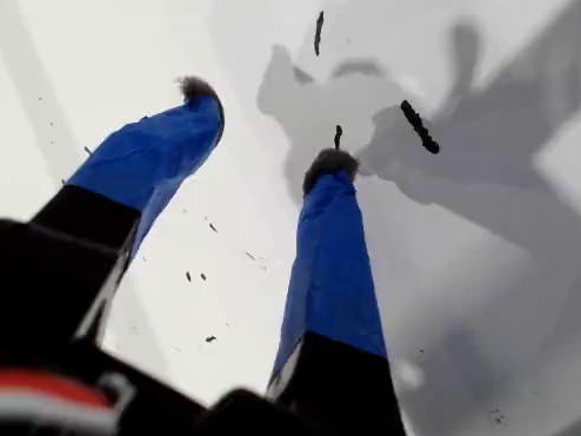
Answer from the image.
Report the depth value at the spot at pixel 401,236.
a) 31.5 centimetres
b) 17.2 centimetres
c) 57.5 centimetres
b) 17.2 centimetres
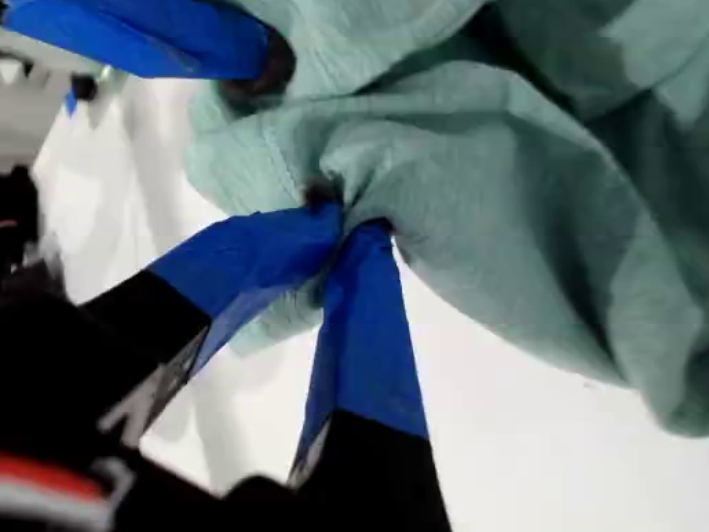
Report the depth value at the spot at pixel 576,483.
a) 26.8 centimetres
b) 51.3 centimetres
a) 26.8 centimetres
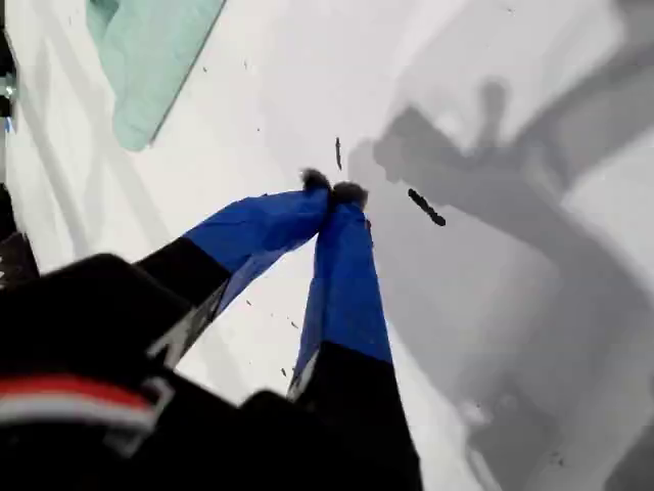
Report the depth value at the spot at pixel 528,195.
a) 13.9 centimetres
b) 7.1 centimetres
a) 13.9 centimetres
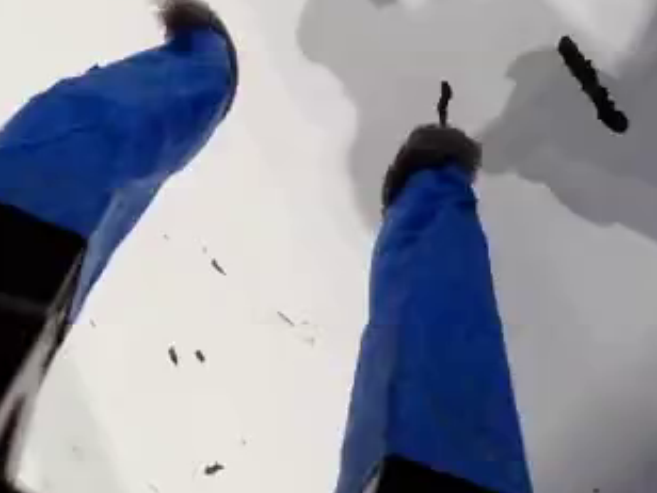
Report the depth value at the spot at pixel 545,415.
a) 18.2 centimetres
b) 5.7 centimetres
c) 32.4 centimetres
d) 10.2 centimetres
a) 18.2 centimetres
